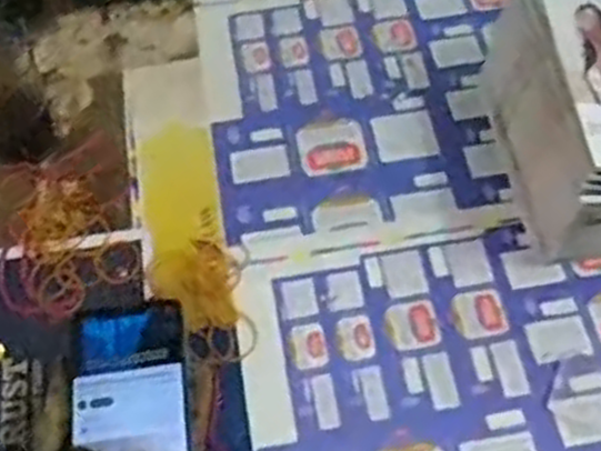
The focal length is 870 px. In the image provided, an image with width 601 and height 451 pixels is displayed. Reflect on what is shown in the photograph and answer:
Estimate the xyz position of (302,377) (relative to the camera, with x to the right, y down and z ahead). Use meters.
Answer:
(0.002, 0.105, 0.605)

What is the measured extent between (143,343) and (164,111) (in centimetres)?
24.3

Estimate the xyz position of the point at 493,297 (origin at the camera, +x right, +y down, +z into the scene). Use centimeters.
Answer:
(14.0, 5.2, 62.7)

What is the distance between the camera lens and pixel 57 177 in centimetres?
69.7

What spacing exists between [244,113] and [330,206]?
119 mm

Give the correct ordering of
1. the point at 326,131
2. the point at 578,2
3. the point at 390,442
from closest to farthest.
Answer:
the point at 390,442, the point at 578,2, the point at 326,131

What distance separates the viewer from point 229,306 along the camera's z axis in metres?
0.63

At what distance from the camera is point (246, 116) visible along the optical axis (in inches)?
28.60

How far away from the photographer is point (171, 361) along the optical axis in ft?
1.82

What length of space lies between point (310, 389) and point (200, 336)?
87 millimetres

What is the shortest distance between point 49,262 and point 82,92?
0.555 feet

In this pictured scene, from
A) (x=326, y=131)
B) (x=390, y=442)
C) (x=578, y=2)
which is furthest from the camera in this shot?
(x=326, y=131)

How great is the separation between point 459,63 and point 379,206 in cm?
15.8

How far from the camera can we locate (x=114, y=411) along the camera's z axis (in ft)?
1.76

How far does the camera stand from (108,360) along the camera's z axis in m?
0.56

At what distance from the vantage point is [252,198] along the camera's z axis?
0.68 meters

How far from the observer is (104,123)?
0.72 metres

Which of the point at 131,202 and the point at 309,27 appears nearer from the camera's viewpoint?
the point at 131,202

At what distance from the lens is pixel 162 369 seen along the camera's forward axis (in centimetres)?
55.2

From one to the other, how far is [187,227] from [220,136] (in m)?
0.09

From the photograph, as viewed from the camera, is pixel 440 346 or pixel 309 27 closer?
pixel 440 346

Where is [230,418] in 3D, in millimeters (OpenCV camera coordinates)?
(-47, 129, 582)
